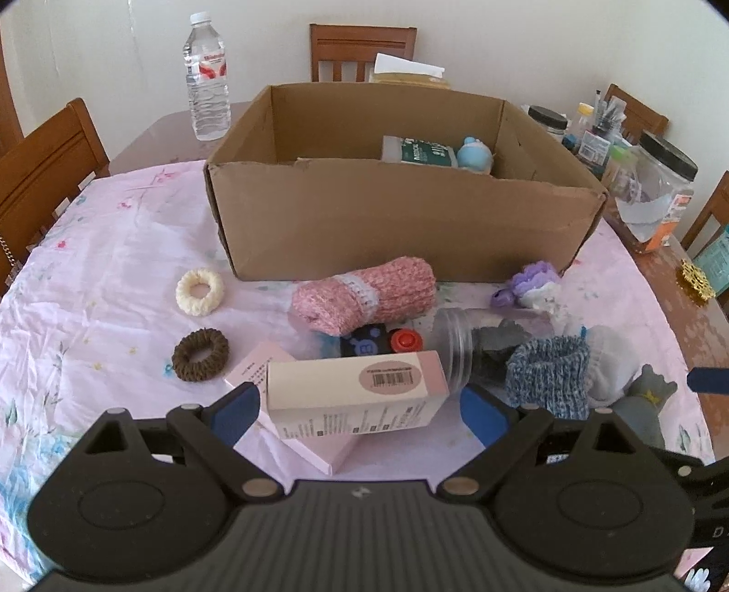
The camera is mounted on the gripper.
Determine whether the pink carton at pixel (350, 387) is positioned farther from the camera than the white packet at pixel (420, 149). No
Quick one: how much further out is the blue toy at pixel (474, 153) than the point at (269, 463)? In centimeters, please. 19.2
Taking depth into account, what's the distance between the white packet at pixel (420, 149) and the rolled pink sock at pixel (364, 293)? In centimeters, please. 23.6
Which one is more distant from the lens: the point at (275, 168) or the point at (271, 21)? point at (271, 21)
Under 10 cm from the camera, the rolled pink sock at pixel (364, 293)? No
Depth of the brown cardboard box at pixel (400, 217) from the viewer? In centimeters, please. 22.3
What distance is the point at (529, 448) from the camera at? In centimeters, please. 7.0
How far from the camera would you say the point at (537, 393) is? In centimeters, please. 14.5
